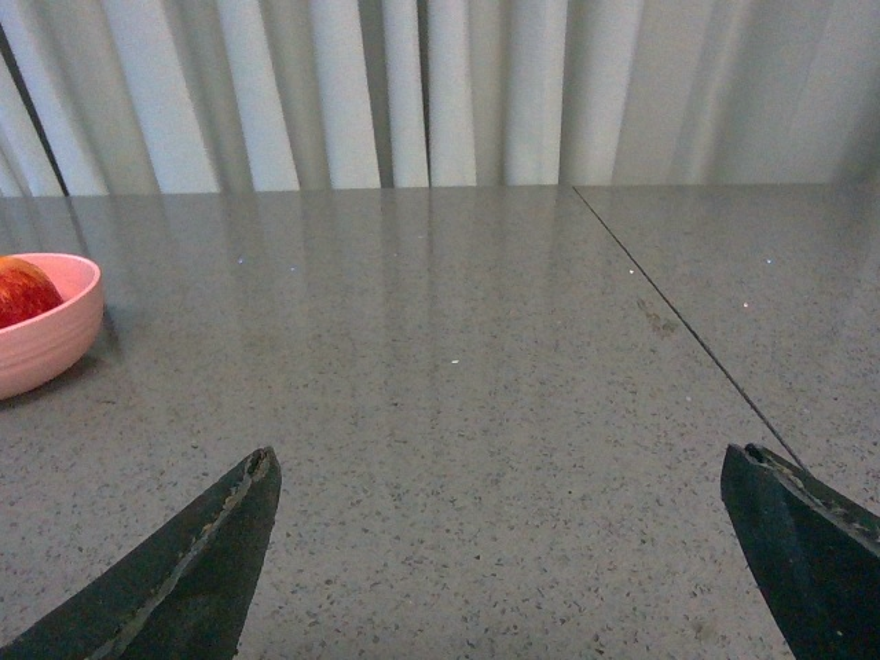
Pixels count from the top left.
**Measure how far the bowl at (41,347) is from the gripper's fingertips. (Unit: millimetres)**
306mm

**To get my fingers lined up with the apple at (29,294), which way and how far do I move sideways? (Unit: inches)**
10in to the left

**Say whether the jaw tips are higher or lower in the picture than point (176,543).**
higher

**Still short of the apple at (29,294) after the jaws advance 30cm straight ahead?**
no

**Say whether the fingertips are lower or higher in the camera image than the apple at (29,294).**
lower

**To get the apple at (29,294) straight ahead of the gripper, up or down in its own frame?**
down

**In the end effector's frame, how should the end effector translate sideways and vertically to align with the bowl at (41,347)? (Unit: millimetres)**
231mm to the left, 87mm down

